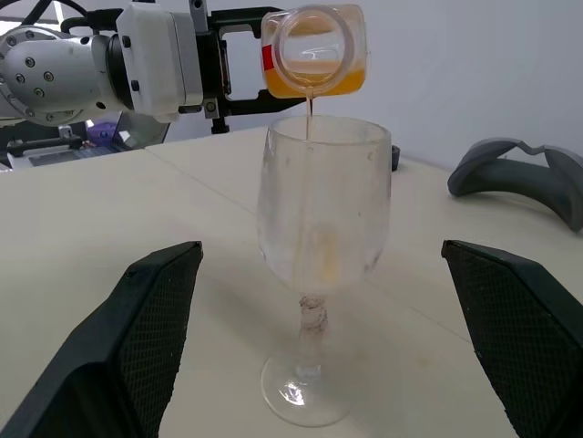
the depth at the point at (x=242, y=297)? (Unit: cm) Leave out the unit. 32.5
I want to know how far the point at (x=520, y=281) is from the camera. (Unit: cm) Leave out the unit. 7.0
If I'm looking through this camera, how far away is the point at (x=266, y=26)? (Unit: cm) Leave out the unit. 15.9
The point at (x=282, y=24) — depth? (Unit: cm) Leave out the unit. 15.4
